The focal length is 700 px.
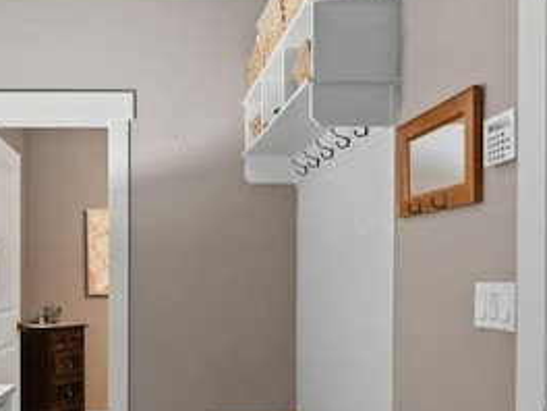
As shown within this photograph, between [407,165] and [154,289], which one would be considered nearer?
[407,165]

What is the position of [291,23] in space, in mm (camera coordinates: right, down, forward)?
(44, -610, 2495)

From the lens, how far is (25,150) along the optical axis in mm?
5362

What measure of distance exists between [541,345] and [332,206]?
1.60m

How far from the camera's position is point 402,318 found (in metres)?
2.25

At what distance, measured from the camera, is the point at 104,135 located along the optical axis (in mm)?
5586

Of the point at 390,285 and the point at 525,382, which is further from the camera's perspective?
the point at 390,285

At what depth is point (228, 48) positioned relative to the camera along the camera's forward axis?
3.68 m

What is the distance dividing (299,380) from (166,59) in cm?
176

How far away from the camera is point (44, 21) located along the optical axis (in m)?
3.52

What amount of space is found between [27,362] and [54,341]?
0.25m

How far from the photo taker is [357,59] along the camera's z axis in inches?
91.4

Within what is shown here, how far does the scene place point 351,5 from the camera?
2.35 meters

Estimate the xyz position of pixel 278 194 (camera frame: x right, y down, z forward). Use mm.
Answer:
(11, -51, 3630)

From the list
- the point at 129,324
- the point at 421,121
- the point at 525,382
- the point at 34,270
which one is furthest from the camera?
the point at 34,270

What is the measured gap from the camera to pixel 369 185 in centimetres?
260

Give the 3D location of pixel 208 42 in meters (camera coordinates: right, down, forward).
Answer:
(-0.35, -0.83, 3.66)

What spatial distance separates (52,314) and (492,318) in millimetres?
3836

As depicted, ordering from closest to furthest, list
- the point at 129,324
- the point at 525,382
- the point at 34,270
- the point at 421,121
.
the point at 525,382 → the point at 421,121 → the point at 129,324 → the point at 34,270

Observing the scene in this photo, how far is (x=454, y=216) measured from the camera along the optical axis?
6.33ft

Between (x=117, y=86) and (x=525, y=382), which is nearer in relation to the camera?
(x=525, y=382)

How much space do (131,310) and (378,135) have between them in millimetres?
1604

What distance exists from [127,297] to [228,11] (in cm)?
155
